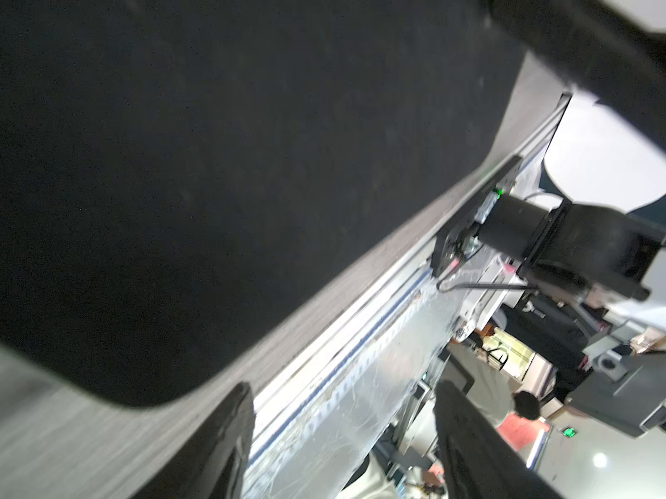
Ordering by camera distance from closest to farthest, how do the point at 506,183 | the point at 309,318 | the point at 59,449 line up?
the point at 59,449, the point at 309,318, the point at 506,183

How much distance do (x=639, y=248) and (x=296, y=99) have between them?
0.313 metres

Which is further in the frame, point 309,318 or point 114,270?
point 309,318

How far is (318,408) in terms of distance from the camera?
0.247m

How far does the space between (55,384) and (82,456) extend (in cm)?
3.5

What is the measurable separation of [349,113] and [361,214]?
5.0 centimetres

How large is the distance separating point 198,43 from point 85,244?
0.166 ft

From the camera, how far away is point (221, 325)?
11.3 centimetres

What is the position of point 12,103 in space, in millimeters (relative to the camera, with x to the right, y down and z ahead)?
(-55, -24, 49)

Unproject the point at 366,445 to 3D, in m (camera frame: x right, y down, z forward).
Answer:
(0.064, 0.350, 0.546)

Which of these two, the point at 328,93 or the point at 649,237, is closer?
the point at 328,93

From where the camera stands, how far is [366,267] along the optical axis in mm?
182

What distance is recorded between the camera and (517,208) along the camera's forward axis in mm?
296

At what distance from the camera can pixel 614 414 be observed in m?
0.584

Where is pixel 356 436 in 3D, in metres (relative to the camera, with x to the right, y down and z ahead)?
(0.036, 0.267, 0.434)

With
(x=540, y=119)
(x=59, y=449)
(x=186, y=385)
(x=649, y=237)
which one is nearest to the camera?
(x=59, y=449)

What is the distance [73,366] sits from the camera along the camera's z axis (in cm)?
8.0

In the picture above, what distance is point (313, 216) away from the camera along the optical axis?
0.378 ft

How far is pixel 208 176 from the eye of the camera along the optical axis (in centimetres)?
7.8

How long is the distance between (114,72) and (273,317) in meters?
0.102

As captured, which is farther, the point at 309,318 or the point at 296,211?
the point at 309,318

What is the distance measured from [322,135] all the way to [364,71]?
0.98 inches

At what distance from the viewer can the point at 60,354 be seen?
0.248 ft
